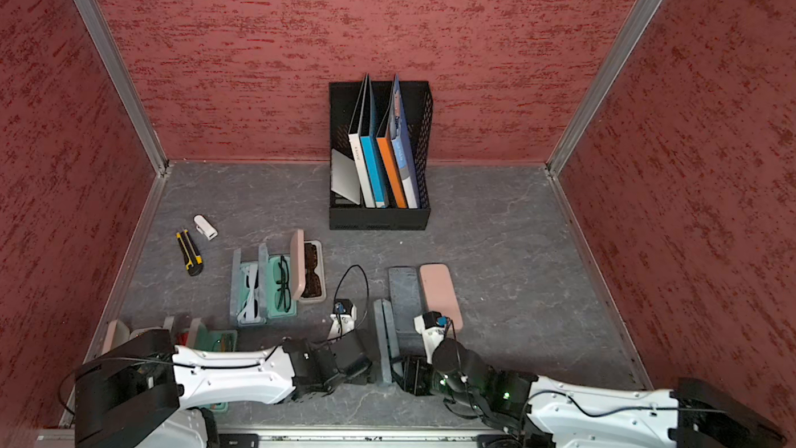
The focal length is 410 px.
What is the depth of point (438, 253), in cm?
104.0
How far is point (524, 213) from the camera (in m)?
1.13
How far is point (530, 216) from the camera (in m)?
1.12
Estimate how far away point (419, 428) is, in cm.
78.8
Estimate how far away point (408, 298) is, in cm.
92.4
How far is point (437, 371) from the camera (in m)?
0.65
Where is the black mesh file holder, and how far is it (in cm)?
(342, 216), 104.1 cm
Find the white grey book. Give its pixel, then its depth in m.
(368, 195), 1.000 m
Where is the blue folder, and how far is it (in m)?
(409, 177), 0.945 m
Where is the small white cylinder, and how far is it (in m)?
(202, 226), 1.052 m
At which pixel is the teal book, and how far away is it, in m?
(380, 184), 0.971 m
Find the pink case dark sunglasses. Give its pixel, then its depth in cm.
(307, 261), 100.8 cm
